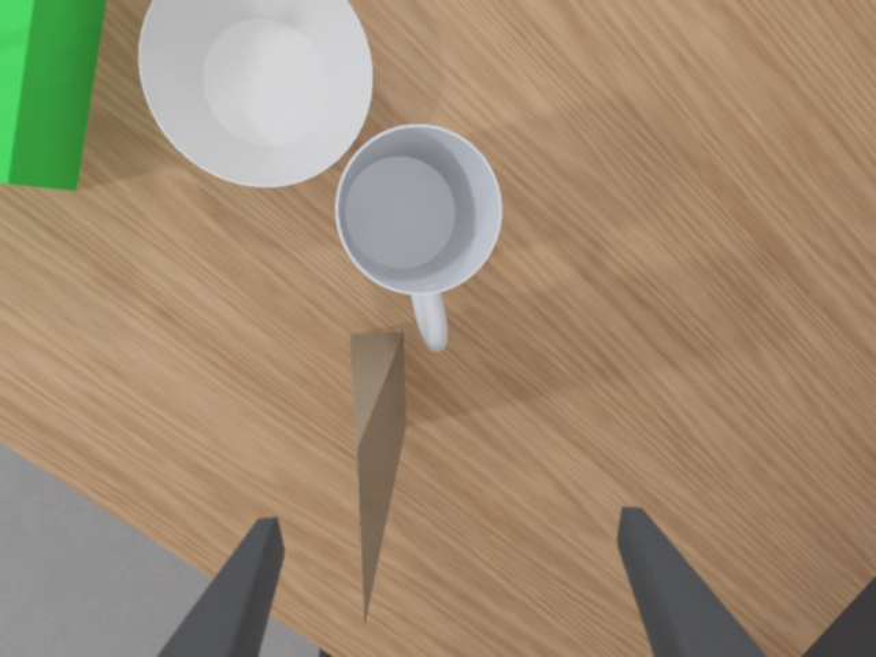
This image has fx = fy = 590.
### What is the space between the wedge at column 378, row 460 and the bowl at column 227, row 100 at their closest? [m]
0.093

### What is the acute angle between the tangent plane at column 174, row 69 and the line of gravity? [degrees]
40

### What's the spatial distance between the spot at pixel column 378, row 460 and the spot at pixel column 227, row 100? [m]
0.223

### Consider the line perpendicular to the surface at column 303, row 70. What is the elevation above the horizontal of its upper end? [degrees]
90

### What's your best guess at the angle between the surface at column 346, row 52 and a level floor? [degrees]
51

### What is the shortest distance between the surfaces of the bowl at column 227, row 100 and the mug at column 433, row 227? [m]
0.009

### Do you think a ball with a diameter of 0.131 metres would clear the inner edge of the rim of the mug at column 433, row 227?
Nope.

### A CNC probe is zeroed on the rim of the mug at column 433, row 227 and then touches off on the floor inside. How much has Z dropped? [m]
0.092

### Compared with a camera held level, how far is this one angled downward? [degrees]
76

